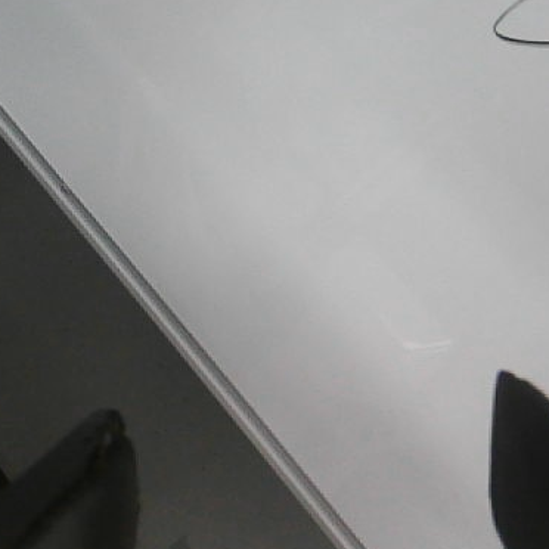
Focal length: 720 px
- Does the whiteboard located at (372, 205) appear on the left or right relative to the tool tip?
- right
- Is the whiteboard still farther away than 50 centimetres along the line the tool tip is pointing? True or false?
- false
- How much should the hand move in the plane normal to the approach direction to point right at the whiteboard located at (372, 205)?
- right by 3.0 centimetres, then down by 3.4 centimetres
